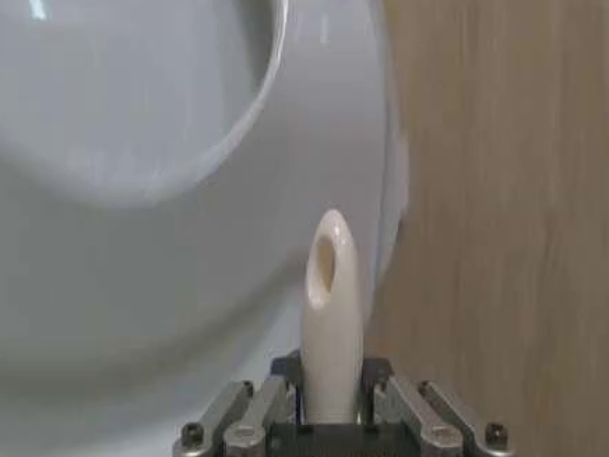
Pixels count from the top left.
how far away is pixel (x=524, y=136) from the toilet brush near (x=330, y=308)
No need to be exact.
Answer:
About 0.48 m
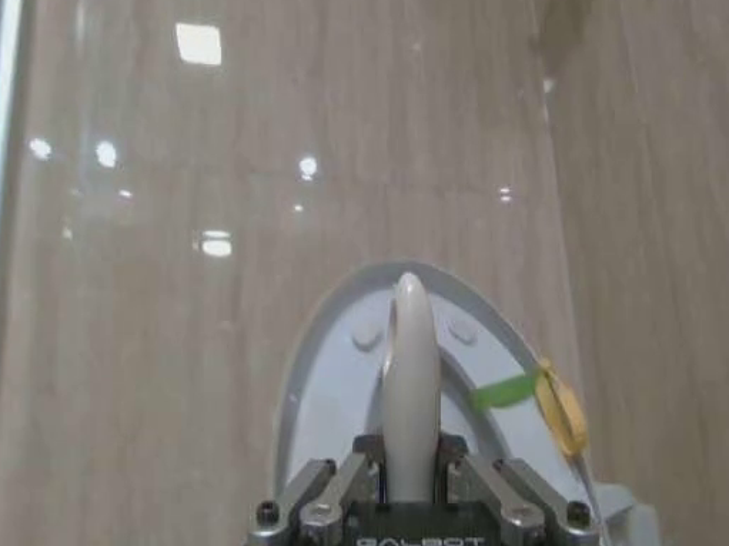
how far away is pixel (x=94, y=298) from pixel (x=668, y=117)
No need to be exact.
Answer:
About 1.01 m
